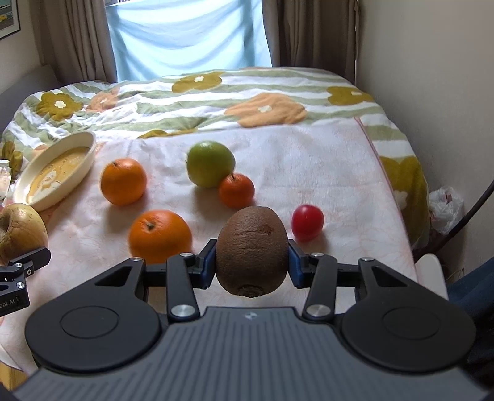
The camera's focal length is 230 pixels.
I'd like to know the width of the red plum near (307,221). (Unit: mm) 30 millimeters, roughly.
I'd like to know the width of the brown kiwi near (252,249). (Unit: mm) 39 millimeters, roughly.
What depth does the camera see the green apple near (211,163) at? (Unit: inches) 9.3 inches.
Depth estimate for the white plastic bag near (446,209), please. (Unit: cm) It's 51.0 centimeters away.
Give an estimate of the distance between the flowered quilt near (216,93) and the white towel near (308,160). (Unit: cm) Just about 77.2 centimeters.
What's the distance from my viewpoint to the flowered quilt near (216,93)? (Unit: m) 0.924 meters.
